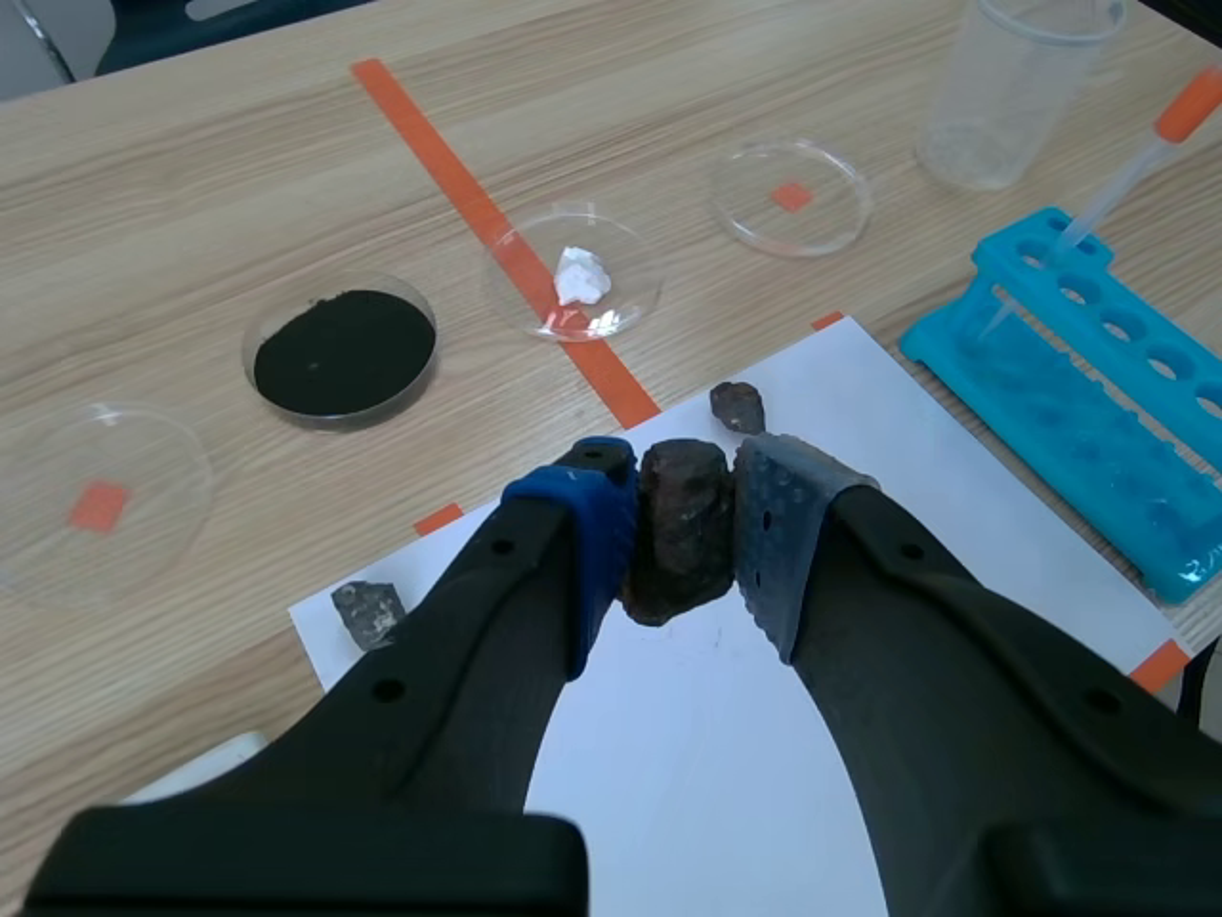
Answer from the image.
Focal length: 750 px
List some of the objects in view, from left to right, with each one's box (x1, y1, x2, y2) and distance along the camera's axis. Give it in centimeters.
- clear petri dish: [0, 403, 212, 608]; 30.3 cm
- clear petri dish: [242, 271, 439, 432]; 34.6 cm
- black powder: [254, 290, 437, 416]; 34.5 cm
- white paper sheet: [290, 319, 1174, 917]; 26.3 cm
- clear petri dish: [485, 203, 664, 342]; 38.2 cm
- white chunk: [556, 246, 611, 306]; 36.3 cm
- clear petri dish: [712, 138, 873, 256]; 42.2 cm
- blue test tube rack: [901, 208, 1222, 604]; 33.9 cm
- clear plastic cup: [918, 0, 1127, 189]; 37.0 cm
- pipette with orange bulb: [1052, 65, 1222, 262]; 24.5 cm

